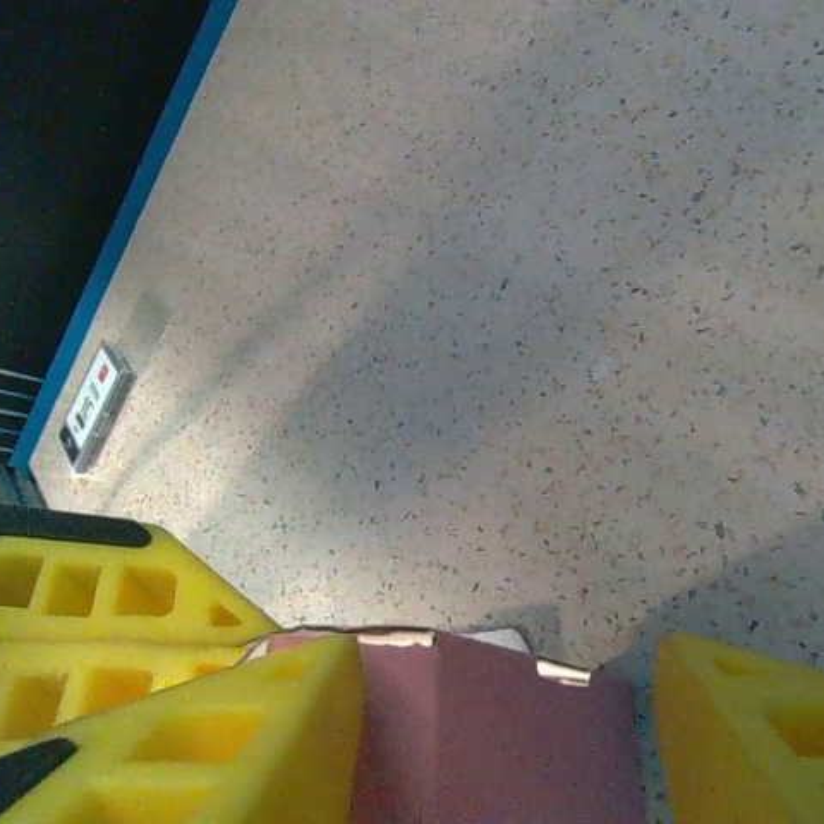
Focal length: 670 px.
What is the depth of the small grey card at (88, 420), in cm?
49.3
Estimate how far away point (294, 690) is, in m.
0.07
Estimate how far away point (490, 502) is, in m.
0.26
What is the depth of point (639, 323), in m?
0.24
